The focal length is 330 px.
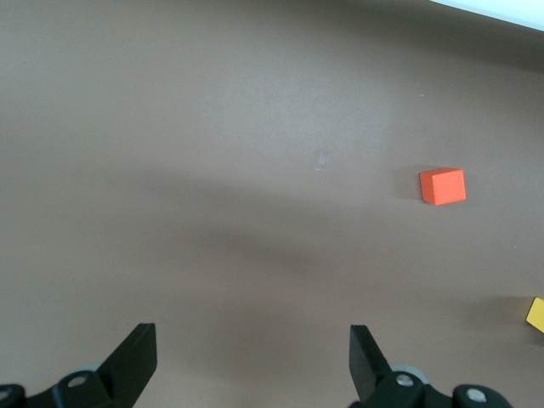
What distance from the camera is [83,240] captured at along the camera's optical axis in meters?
0.58

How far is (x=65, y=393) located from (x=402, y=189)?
1.790ft

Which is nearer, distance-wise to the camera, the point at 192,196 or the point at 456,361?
the point at 192,196

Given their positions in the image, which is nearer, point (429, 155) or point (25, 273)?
point (429, 155)

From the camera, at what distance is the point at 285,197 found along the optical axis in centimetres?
56.3

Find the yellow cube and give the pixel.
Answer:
(535,314)

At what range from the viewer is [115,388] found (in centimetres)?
11.4

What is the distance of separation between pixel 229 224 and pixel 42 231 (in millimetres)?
334

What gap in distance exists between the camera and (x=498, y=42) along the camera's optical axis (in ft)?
1.69

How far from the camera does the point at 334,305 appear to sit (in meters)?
0.60

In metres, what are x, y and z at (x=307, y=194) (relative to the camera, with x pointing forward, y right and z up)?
(0.561, 0.055, 0.023)

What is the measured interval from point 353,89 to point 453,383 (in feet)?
1.90

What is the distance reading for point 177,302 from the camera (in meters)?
0.60

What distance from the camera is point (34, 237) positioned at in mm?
581

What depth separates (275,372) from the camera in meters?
0.63

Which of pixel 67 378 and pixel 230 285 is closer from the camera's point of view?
pixel 67 378

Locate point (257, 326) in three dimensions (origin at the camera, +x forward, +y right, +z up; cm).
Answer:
(60.9, -3.2, -22.1)

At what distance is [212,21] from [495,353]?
0.77 metres
